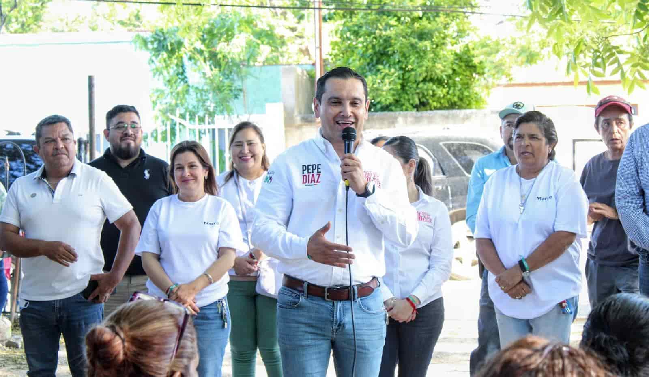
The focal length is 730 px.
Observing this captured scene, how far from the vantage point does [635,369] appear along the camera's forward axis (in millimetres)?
2434

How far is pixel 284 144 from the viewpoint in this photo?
641 inches

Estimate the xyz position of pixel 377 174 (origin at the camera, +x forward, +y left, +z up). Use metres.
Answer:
(3.75, -0.27, 0.07)

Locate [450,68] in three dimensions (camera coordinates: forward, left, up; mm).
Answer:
(18578, -3205, 3060)

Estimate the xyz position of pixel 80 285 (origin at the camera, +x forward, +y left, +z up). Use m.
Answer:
(4.92, 1.64, -0.65)

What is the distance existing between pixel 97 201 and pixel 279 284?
1386 millimetres

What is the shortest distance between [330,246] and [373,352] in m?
0.69

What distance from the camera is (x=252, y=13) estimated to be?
1767 cm

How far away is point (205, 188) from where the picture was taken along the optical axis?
5254 millimetres

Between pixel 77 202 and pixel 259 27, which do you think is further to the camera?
pixel 259 27

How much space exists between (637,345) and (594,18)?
296cm

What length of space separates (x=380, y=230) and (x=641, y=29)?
3.09m

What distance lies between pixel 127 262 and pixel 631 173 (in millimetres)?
3429

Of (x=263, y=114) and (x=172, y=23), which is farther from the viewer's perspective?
(x=263, y=114)

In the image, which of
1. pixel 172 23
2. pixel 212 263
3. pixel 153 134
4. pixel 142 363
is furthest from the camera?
pixel 153 134

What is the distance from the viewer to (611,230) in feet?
17.8

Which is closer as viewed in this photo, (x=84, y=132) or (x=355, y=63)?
(x=84, y=132)

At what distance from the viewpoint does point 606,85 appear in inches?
835

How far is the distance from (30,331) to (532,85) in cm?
1925

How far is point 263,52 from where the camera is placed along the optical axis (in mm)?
16984

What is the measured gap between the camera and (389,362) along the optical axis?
4688 mm

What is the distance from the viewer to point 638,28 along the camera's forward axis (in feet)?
16.8

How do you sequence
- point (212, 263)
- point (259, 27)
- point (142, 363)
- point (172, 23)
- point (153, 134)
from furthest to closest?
1. point (259, 27)
2. point (153, 134)
3. point (172, 23)
4. point (212, 263)
5. point (142, 363)
